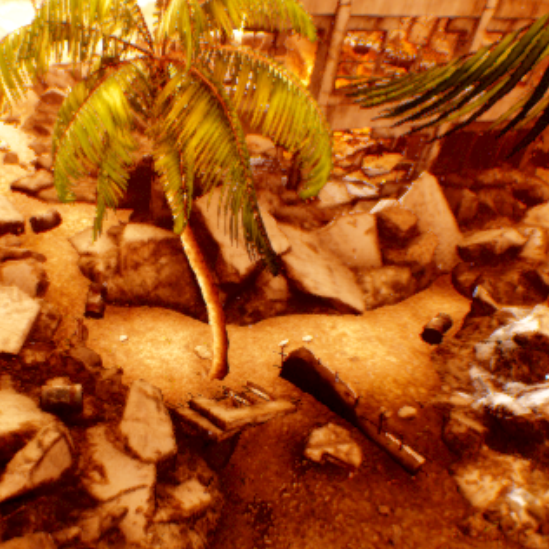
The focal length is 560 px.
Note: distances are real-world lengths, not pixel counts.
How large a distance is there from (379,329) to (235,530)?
7.30 m

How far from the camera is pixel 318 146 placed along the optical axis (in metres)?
10.0

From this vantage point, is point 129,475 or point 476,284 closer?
point 129,475

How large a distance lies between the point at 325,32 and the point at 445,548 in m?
13.1

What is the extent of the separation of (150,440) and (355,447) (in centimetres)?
433

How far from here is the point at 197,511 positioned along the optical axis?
9.91m

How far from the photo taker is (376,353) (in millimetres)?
14605

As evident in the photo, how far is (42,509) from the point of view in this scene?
8.63m

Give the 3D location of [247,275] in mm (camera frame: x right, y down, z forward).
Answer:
(-789, 92, 14858)

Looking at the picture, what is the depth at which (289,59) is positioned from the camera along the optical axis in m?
31.1

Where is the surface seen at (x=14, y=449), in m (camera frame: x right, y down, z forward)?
(-4.55, 3.06, 8.83)

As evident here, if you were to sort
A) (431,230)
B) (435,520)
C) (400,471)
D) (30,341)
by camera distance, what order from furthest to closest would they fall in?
1. (431,230)
2. (30,341)
3. (400,471)
4. (435,520)

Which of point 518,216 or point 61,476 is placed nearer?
point 61,476

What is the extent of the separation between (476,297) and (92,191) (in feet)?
40.9

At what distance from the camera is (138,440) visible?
10181 mm

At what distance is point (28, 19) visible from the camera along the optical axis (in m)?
56.2

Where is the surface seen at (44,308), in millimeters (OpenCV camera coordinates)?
(-5990, 876, 13671)

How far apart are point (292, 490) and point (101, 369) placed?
214 inches

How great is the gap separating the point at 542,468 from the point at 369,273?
6.96 metres

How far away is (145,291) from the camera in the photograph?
49.7 ft

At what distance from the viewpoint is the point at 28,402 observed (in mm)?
10595

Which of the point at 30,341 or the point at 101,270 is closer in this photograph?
the point at 30,341

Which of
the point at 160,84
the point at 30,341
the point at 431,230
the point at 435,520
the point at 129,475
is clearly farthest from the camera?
the point at 431,230
